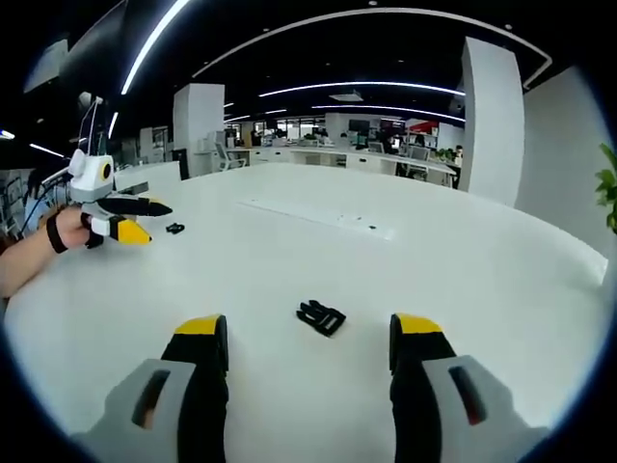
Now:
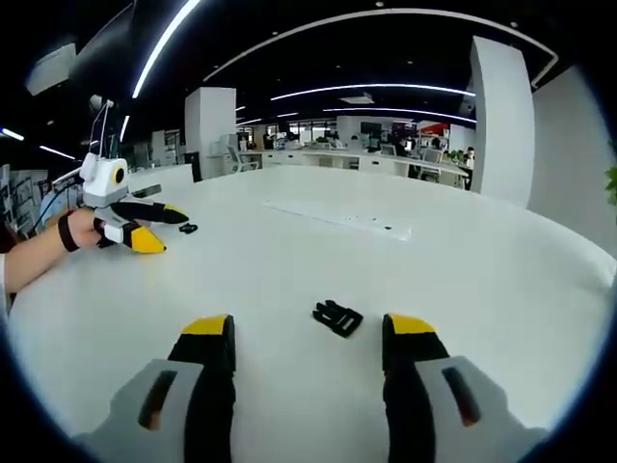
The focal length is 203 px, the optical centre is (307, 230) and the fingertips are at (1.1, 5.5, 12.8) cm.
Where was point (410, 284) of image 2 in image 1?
[394, 283]
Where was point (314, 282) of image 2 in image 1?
[299, 282]
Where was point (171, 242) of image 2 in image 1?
[158, 241]
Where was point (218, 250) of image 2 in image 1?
[205, 249]
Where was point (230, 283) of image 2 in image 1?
[219, 283]
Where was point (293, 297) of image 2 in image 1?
[278, 298]
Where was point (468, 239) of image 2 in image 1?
[454, 239]
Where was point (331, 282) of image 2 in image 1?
[315, 283]
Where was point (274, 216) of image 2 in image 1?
[260, 215]
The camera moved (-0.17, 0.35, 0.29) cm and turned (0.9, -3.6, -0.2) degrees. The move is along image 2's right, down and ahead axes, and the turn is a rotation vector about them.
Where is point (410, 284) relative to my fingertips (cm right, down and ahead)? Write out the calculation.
Match in image 1: (394, 283)
Lens distortion: too large to triangulate
Estimated depth ≈ 15.9 cm
Right of the camera ≈ 9.1 cm
Down from the camera ≈ 4.8 cm
Offset = (right, down, depth) − fingertips = (9.1, 4.8, 15.9) − (1.1, 5.5, 12.8) = (8.0, -0.7, 3.1) cm
Is that point where the fingertips would close? no
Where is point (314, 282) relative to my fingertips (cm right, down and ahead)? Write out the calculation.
Match in image 1: (299, 282)
Lens distortion: small
Without the rotation = (299, 282) rotated by (-0.9, 3.6, 0.2) degrees = (312, 285)
Parallax in y = 285 − 282 = 3 px, too small to triangulate
Estimated depth ≈ 16.9 cm
Right of the camera = (x − centre x) × depth ÷ focal length = (314 − 307) × 16.9 ÷ 203 = 0.6 cm
Down from the camera = (y − centre y) × depth ÷ focal length = (282 − 230) × 16.9 ÷ 203 = 4.3 cm
Offset = (right, down, depth) − fingertips = (0.6, 4.3, 16.9) − (1.1, 5.5, 12.8) = (-0.5, -1.2, 4.1) cm
Is that point where the fingertips would close? no
